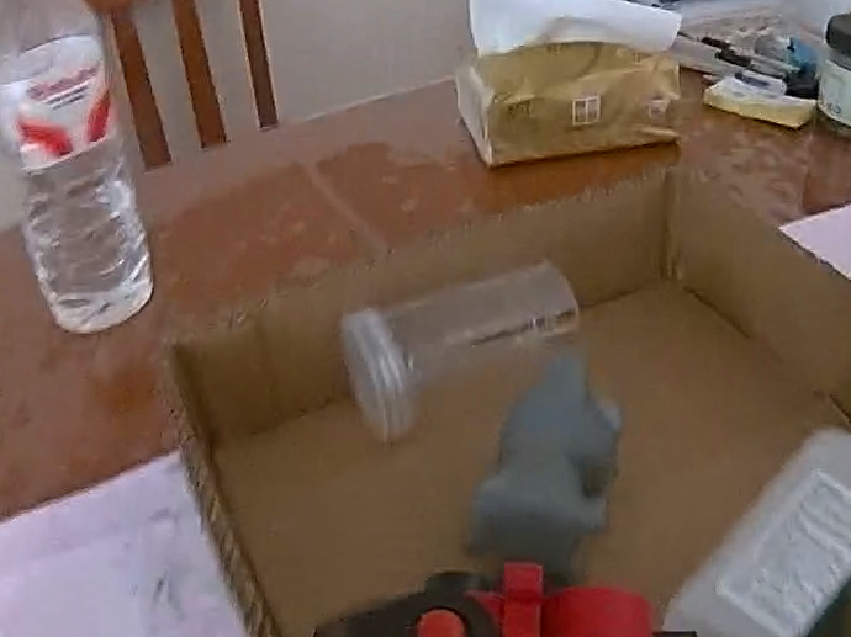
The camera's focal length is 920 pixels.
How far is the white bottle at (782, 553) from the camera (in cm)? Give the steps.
Actual size ≈ 3.8 cm
Opposite edges: (738, 521), (846, 600)
Apparent size = √((846 − 738)² + (600 − 521)²) = 134 px
Distance from the camera = focal length × actual size ÷ apparent size = 920 × 3.8 ÷ 134 = 26.1 cm
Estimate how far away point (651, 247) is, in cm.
43.2
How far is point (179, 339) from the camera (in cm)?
33.2
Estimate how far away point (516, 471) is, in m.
0.29
